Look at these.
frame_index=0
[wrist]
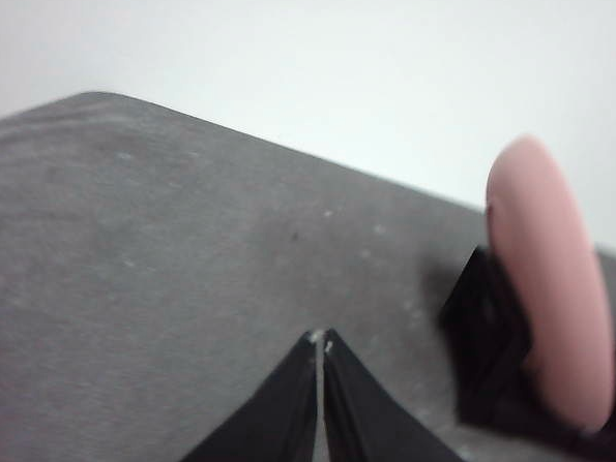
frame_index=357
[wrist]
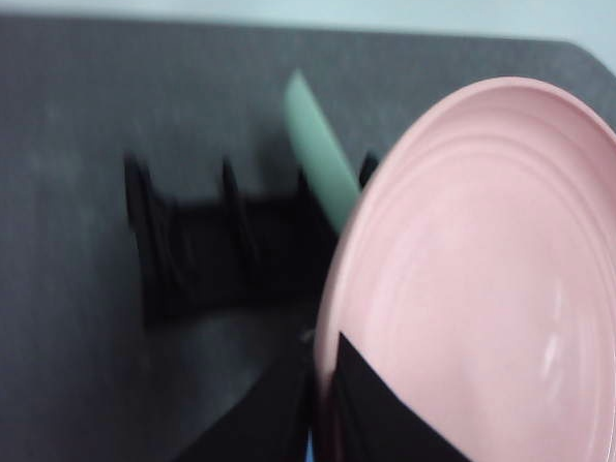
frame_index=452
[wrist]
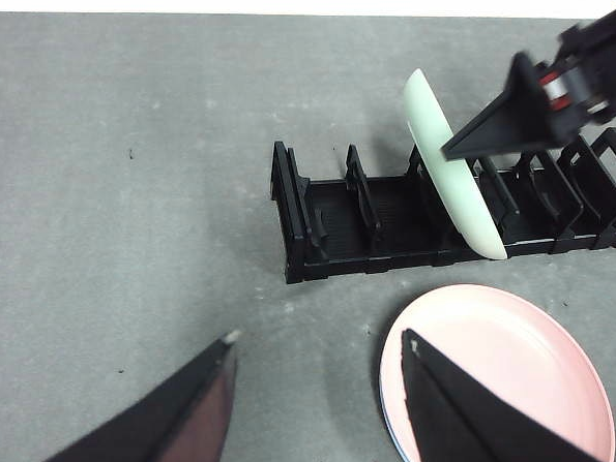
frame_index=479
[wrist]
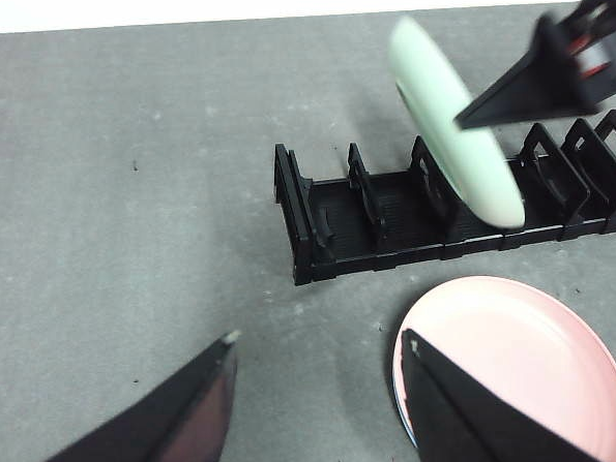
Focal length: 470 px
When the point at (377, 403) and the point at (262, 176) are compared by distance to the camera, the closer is the point at (377, 403).
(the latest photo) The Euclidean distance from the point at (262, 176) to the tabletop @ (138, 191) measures fourteen centimetres.
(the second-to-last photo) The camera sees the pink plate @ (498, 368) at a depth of forty-three centimetres.
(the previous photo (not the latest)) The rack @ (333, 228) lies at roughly forty-nine centimetres from the camera.
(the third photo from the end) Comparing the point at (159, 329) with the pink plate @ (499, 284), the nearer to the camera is the pink plate @ (499, 284).
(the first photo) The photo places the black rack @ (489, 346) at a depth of thirty-two centimetres.
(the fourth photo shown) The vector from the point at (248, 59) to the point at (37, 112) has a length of twenty-eight centimetres.
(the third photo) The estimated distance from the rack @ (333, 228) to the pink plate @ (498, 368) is twenty-one centimetres.
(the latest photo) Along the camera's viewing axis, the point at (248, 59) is sixty-seven centimetres out.
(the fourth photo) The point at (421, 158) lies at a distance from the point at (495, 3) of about forty-eight centimetres.
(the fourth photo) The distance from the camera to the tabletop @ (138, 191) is fifty-two centimetres.
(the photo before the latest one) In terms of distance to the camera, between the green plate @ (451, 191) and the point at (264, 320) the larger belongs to the point at (264, 320).
